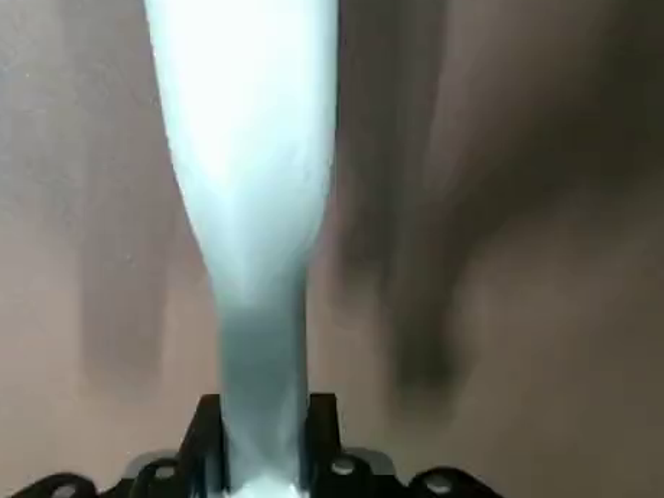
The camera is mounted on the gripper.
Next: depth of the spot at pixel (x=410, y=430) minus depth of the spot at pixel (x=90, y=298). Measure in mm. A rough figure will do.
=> 50 millimetres.
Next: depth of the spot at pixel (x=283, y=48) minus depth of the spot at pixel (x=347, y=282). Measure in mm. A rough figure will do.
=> -104 millimetres.
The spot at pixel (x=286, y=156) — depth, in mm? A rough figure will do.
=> 114 millimetres.
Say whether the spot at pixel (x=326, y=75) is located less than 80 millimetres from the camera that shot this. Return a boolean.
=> False
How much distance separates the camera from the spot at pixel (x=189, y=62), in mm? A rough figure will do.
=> 105 millimetres.
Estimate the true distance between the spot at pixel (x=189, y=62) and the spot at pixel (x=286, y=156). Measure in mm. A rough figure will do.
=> 26 millimetres.
